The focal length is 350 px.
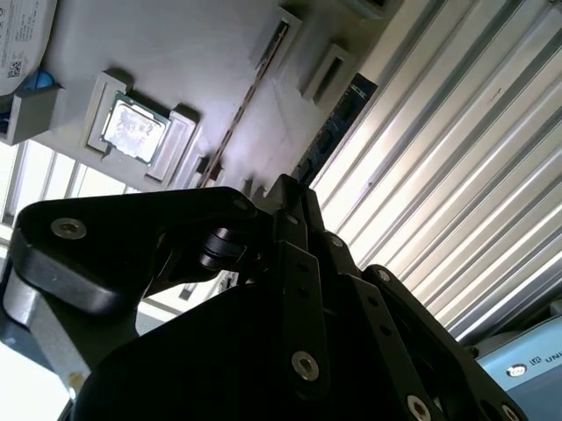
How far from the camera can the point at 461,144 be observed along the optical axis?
248 mm

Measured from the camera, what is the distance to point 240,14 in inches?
7.98

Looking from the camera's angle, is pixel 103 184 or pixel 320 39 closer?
pixel 320 39

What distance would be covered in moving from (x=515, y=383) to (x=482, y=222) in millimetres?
158

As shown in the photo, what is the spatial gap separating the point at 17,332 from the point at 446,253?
0.973 feet

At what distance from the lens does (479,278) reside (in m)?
0.308

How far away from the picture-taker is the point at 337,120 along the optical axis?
13.9 cm

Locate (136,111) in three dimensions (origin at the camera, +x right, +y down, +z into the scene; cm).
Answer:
(-9.2, -6.3, 22.0)

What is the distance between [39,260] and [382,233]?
10.06 inches

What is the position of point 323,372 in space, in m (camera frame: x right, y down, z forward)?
(0.008, 0.030, 0.063)

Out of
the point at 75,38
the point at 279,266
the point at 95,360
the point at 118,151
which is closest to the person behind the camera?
the point at 95,360

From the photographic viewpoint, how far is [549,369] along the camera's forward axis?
300mm

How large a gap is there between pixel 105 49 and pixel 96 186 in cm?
10.3

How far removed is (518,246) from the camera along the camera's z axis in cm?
29.1

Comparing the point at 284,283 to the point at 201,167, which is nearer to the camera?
the point at 284,283

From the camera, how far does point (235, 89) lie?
22.3cm

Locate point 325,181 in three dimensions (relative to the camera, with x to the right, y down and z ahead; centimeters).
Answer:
(3.4, -2.2, 26.3)

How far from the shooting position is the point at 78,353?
0.061 meters

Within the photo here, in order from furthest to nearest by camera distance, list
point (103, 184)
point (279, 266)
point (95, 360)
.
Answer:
point (103, 184), point (279, 266), point (95, 360)

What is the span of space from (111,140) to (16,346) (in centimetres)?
17.9

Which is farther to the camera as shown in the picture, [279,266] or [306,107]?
[306,107]

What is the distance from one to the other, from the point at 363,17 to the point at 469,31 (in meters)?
0.069

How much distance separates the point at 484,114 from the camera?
0.238 metres
